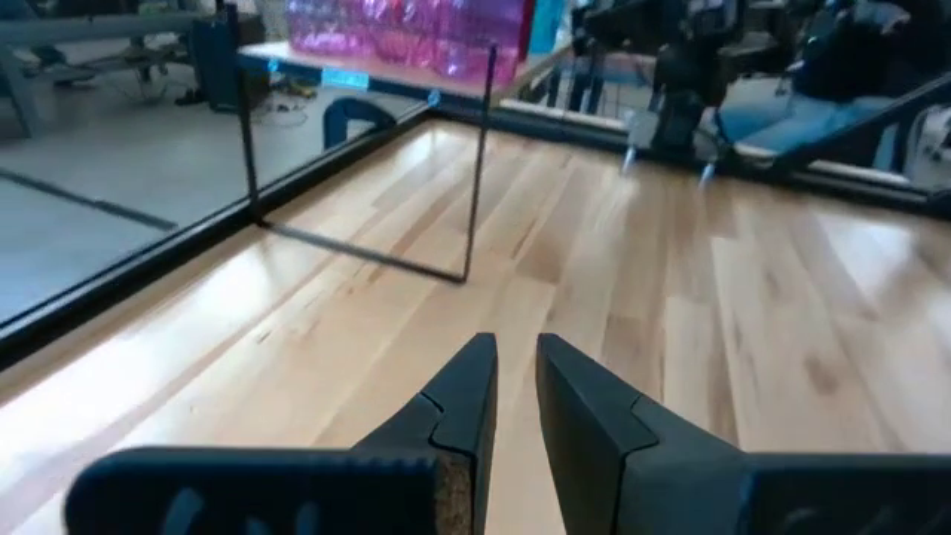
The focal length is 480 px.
How much do the fingers need to go left or right to get in line with the upright bar at 479,164, in cm? Roughly is fine. Spell it out.
Answer:
one centimetre left
Looking at this wrist-camera photo, should the end effector go up or down to be pointed right at the upright bar at 479,164?
Answer:
up
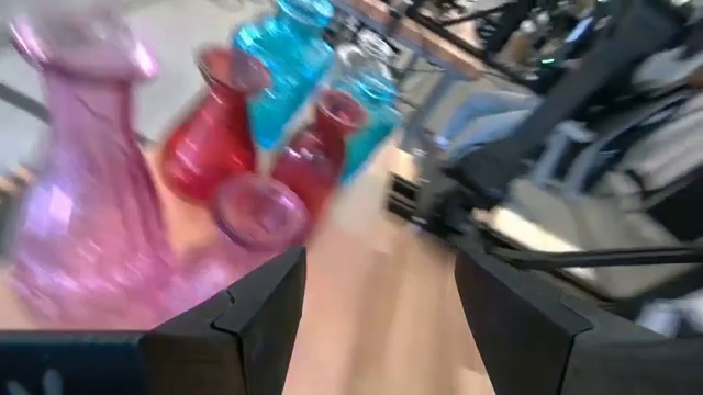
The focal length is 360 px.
How much do the fingers need to go left or right to get in line with the pink vases at 76,188, in cm? Roughly is fine. Spell it out.
Answer:
eleven centimetres left
Looking at this wrist-camera photo, should the end effector go up or down to be pointed right at the pink vases at 76,188?
Answer:
up
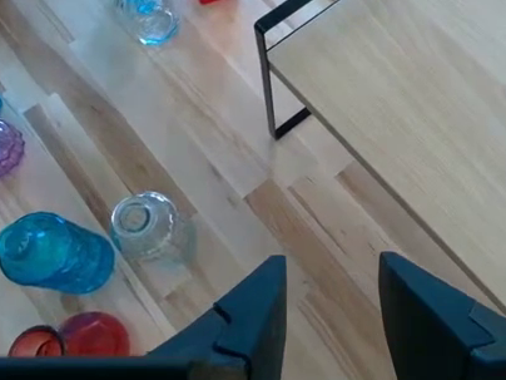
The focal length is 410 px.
How much do the fingers need to go left or right to get in line with the blue vase at 55,253, in cm? Roughly is fine. Spell it out.
Answer:
twenty-one centimetres left
